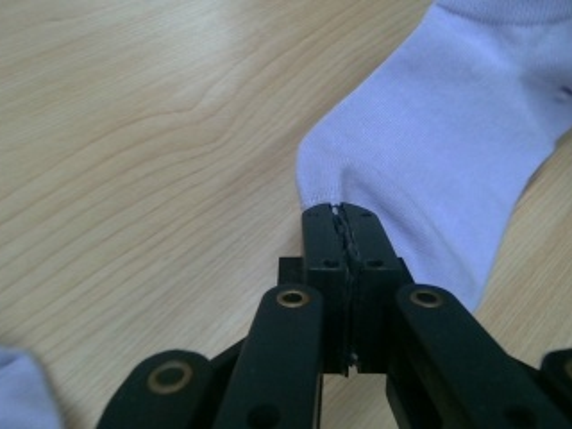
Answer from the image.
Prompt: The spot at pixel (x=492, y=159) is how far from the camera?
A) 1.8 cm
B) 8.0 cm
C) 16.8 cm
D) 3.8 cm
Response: C) 16.8 cm

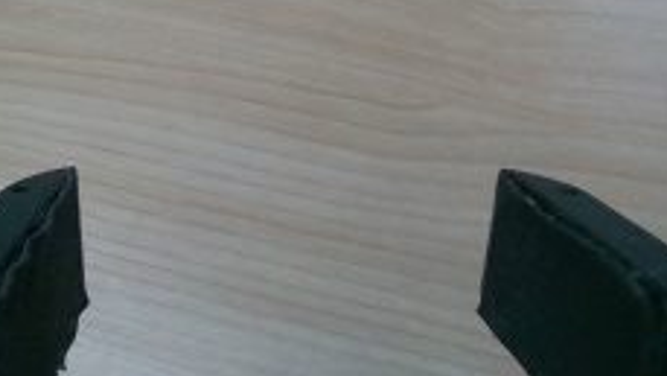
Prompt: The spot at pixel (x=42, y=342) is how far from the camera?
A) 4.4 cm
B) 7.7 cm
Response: B) 7.7 cm

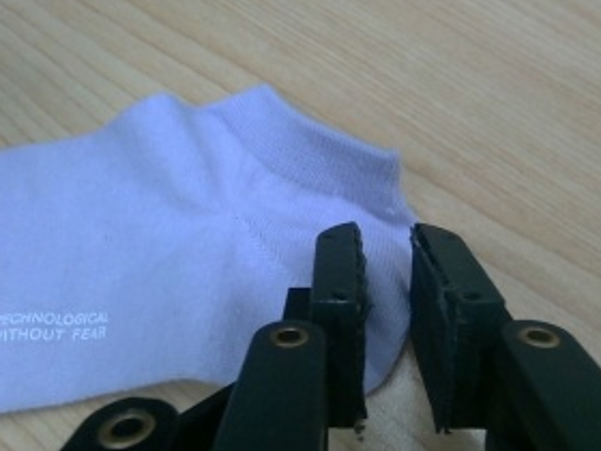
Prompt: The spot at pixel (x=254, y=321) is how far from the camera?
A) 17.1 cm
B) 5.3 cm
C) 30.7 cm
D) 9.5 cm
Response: D) 9.5 cm

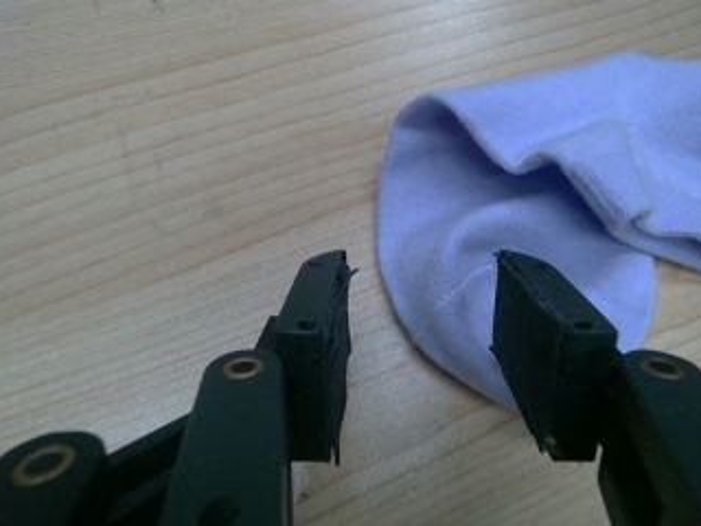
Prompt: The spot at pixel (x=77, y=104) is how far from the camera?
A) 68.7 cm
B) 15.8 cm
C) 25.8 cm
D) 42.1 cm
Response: B) 15.8 cm

